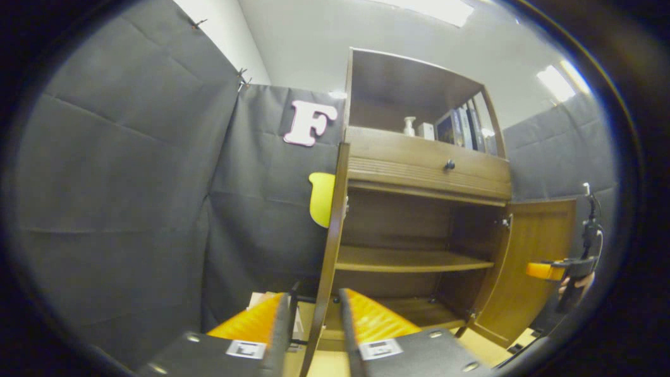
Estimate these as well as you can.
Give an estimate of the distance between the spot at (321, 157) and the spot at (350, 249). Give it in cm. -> 65.9
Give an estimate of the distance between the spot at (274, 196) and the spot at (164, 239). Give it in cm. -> 62.7
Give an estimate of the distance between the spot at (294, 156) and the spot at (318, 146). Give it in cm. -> 15.7
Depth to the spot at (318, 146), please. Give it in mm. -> 1177
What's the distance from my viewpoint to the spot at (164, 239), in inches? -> 22.4
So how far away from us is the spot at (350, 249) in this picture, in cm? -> 71.6
